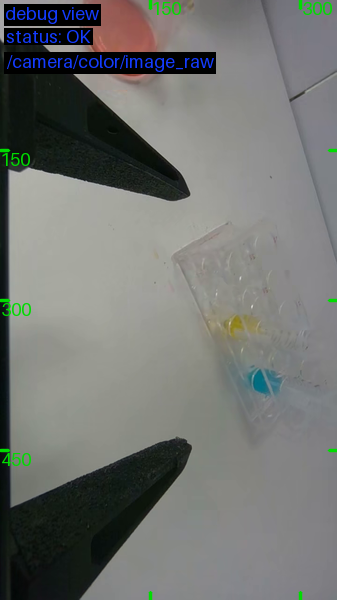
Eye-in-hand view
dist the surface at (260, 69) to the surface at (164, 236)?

25 cm.

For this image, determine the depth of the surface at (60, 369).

28 cm.

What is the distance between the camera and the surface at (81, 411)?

29 cm.

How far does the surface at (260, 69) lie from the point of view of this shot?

37 cm.

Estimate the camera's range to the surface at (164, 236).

32 cm.

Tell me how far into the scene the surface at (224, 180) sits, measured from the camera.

36 cm.

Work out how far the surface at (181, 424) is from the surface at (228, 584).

25 cm.

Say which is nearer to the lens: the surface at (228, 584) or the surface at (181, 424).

The surface at (181, 424).

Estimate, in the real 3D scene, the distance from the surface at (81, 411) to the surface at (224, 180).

30 cm.

